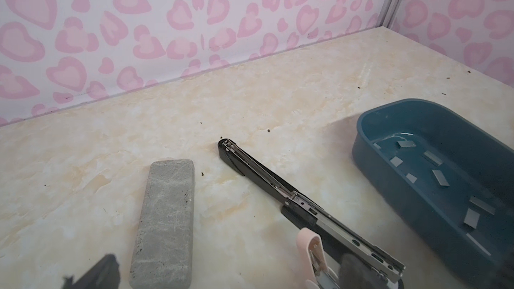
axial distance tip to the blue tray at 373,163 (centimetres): 22
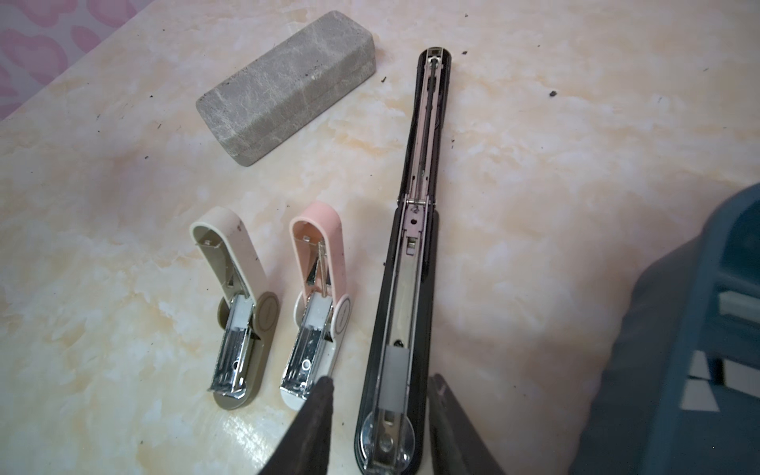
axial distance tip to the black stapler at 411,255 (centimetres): 7
